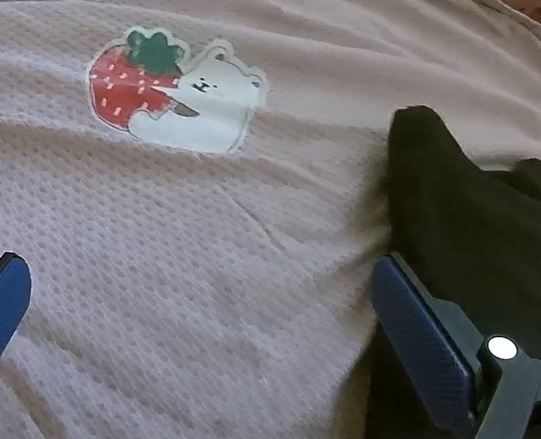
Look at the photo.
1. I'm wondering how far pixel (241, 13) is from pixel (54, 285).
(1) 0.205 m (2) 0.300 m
1
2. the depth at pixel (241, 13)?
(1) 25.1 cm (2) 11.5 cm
1
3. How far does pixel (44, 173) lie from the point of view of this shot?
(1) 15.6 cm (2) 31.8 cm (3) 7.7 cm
1
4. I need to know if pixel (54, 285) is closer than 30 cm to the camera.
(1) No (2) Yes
2
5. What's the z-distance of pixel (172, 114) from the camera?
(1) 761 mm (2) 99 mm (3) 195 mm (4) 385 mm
3
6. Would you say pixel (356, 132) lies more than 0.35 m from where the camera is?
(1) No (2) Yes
1
